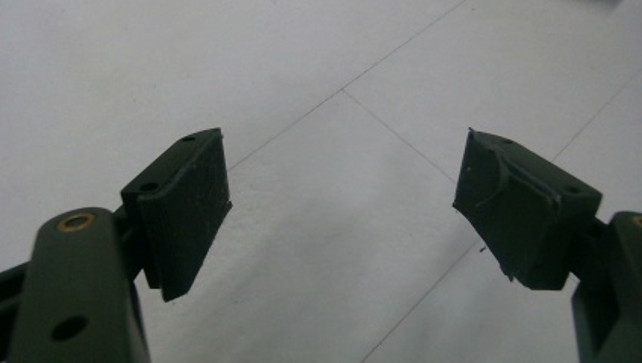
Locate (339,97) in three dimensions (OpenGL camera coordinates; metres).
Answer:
(0.009, 0.041, -0.161)

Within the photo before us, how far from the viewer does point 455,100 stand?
15.7 cm

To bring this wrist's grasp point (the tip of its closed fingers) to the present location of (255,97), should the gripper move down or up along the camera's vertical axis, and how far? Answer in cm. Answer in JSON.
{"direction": "up", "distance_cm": 3.7}

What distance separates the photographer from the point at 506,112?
15.2 centimetres

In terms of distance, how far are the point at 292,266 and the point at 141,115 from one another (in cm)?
10.8

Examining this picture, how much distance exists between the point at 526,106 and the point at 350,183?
92 millimetres

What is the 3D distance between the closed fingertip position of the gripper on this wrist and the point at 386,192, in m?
0.038

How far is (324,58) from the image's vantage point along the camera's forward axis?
0.571 feet

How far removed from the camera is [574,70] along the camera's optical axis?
162mm

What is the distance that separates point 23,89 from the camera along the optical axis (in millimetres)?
173

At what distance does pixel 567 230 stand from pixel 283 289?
0.089 meters

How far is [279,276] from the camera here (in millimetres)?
124

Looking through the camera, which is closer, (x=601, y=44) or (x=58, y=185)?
(x=58, y=185)

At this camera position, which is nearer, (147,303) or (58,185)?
(147,303)

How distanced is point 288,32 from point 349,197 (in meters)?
0.107

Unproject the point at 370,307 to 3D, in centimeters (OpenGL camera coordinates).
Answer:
(1.7, -4.5, -11.7)

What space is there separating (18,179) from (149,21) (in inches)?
4.36

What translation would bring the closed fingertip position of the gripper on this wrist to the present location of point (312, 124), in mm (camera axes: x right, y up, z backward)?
(-9, 22, -47)

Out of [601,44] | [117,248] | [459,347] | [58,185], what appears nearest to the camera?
[117,248]

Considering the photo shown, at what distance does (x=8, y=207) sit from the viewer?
0.142m

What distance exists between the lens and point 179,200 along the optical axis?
78mm

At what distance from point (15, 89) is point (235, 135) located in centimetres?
12.6

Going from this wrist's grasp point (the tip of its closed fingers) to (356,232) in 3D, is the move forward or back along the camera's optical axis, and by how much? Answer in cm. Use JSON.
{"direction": "forward", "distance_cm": 2.2}

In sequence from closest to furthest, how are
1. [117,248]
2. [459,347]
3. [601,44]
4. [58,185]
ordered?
[117,248], [459,347], [58,185], [601,44]

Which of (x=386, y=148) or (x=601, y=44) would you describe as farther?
(x=601, y=44)

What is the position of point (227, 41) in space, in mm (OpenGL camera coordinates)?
(-52, 79, -183)

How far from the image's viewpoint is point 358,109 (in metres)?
0.157
